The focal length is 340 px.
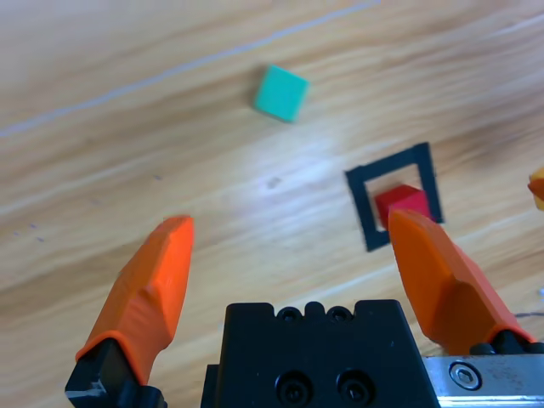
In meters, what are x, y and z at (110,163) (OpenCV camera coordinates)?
(-0.162, -0.044, 0.337)

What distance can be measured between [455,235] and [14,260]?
1.641 feet

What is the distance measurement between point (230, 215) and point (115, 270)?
14.0 centimetres

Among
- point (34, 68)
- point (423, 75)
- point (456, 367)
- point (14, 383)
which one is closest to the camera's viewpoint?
point (456, 367)

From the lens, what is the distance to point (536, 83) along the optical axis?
375 mm

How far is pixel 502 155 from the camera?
1.282 feet

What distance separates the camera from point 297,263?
390 mm

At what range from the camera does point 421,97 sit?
0.36m

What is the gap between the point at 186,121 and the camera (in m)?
0.34

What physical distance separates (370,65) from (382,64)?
0.55 inches

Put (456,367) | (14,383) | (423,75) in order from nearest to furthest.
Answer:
1. (456,367)
2. (423,75)
3. (14,383)

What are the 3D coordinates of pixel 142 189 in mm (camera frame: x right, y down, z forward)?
(-134, -18, 347)

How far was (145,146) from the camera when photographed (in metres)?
0.34

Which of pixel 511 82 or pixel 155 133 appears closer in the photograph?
pixel 155 133

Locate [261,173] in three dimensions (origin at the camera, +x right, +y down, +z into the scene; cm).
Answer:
(-1.1, -3.5, 35.9)

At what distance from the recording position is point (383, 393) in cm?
6.1

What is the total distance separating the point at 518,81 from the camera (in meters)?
0.37

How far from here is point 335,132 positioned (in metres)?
0.36

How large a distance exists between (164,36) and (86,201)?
0.18 meters

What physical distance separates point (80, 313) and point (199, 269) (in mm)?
141

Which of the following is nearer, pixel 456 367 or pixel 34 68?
pixel 456 367

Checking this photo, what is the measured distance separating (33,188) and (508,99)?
1.708 feet

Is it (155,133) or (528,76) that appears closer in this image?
(155,133)
